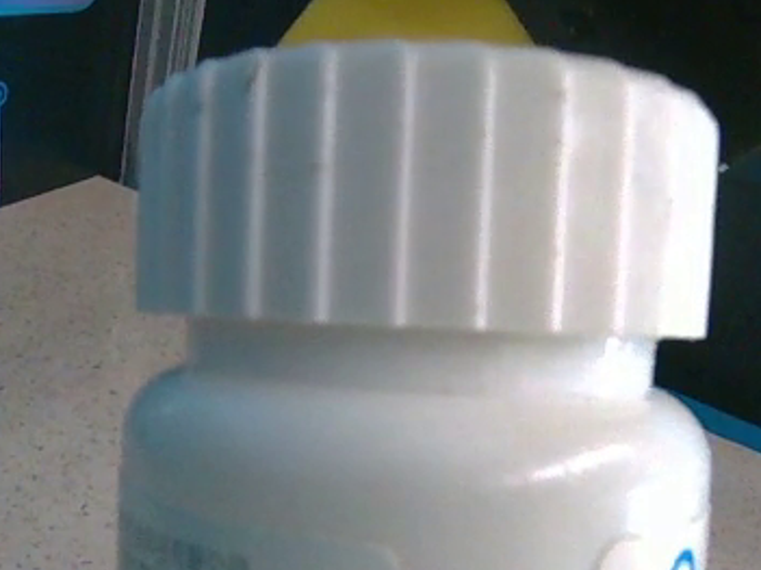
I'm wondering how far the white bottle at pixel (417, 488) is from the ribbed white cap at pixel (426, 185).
1.6 cm.
